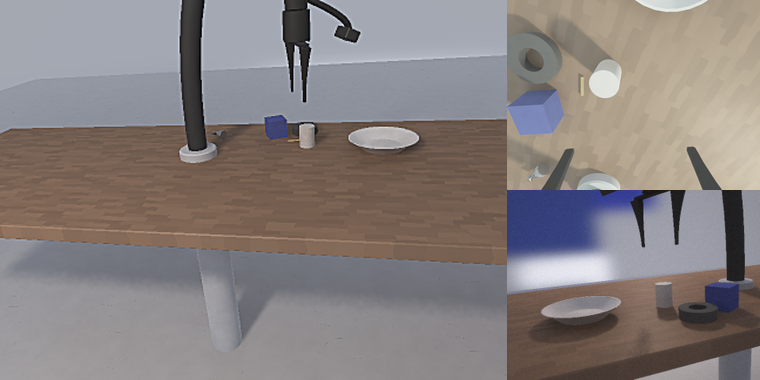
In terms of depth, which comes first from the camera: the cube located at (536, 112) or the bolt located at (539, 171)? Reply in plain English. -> Looks like the cube.
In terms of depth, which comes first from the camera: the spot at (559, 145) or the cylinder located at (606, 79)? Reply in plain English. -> Looks like the cylinder located at (606, 79).
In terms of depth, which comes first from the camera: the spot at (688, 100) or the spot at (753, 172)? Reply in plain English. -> Looks like the spot at (688, 100).
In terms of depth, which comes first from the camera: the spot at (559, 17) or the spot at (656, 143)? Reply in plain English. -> Looks like the spot at (559, 17).
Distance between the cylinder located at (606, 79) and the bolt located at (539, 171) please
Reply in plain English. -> Roughly 0.241 m in a straight line.
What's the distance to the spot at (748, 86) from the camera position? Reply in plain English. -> It's about 0.261 m away.
